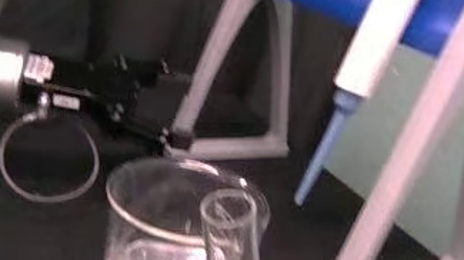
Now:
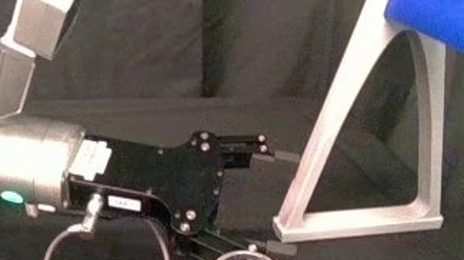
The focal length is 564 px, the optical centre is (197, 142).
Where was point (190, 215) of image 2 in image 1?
[119, 108]
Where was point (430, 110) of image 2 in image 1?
[280, 61]
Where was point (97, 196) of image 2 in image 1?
[46, 94]
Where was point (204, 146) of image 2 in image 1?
[123, 65]
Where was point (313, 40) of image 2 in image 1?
[183, 19]
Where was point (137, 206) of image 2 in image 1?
[76, 104]
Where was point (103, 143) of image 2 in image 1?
[46, 57]
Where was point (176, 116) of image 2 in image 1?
hidden
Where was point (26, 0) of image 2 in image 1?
out of view
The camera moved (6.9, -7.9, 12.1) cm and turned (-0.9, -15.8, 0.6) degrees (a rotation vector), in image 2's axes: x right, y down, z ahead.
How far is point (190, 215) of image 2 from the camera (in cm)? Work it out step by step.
Same point in image 1: (119, 108)
Lens distortion: small
With the camera's turn undone = (119, 108) rotated by (0.9, 15.8, -0.6) degrees = (275, 99)
Parallax in y = 99 - 215 = -116 px
Pixels from centre = 99 - 142 = -43 px
Depth = (focal length × move down - pixels from centre × move ahead) / parallax = (564 × (-7.9) - (-43) × 12.1) / (-116) = (-4455.6 - (-520.3)) / (-116) = -3935.3 / (-116) = 33.9 cm
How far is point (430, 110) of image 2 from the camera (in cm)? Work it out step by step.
Same point in image 1: (280, 61)
Lens distortion: small
With the camera's turn undone = (280, 61) rotated by (0.9, 15.8, -0.6) degrees = (450, 43)
Parallax in y = 43 - 110 = -67 px
Pixels from centre = 43 - 142 = -99 px
Depth = (focal length × move down - pixels from centre × move ahead) / parallax = (564 × (-7.9) - (-99) × 12.1) / (-67) = (-4455.6 - (-1197.9)) / (-67) = -3257.7 / (-67) = 48.6 cm
